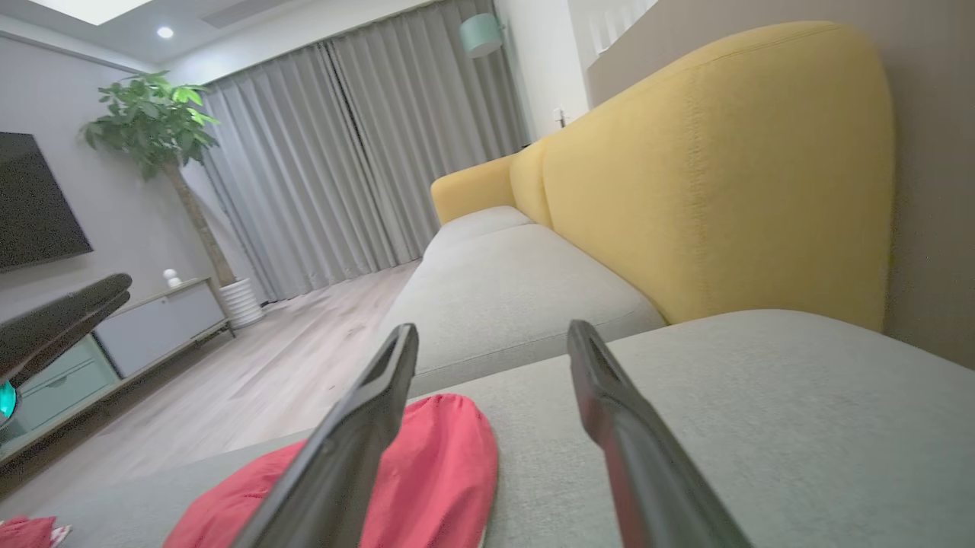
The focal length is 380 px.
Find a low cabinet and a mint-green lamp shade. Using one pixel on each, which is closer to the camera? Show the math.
Low cabinet: pixel (152, 324), depth ≈ 216.5 cm
Mint-green lamp shade: pixel (482, 34), depth ≈ 272.7 cm
Comparison: 216.5 < 272.7
Closer to the camera: low cabinet
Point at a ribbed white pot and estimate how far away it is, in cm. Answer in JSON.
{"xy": [243, 301], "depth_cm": 304.9}
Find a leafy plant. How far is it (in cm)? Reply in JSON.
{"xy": [152, 122], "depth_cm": 254.5}
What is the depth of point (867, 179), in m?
0.476
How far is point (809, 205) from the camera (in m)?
0.487
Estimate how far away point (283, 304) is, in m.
3.578
